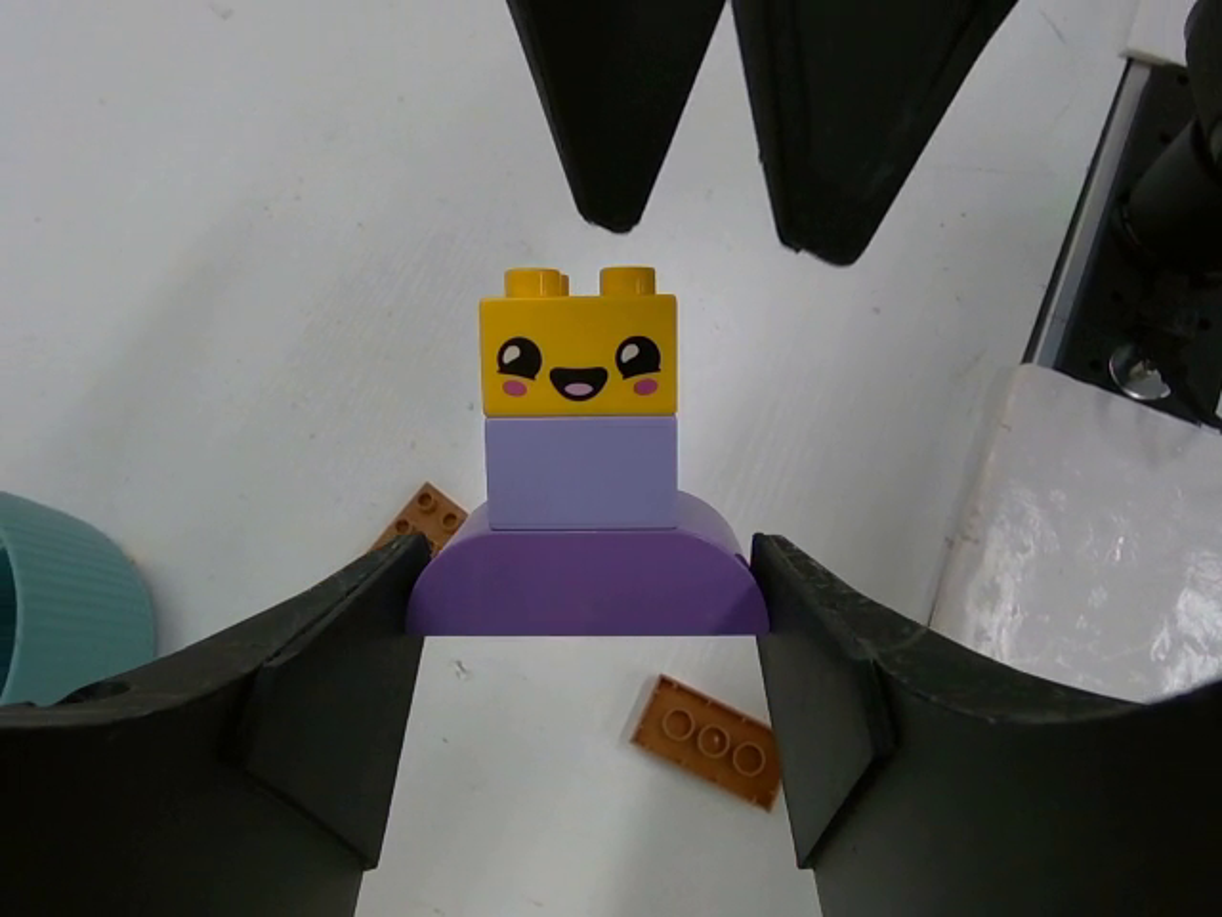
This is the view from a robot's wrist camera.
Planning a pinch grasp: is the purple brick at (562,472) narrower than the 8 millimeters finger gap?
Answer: No
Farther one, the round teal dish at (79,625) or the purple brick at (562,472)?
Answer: The round teal dish
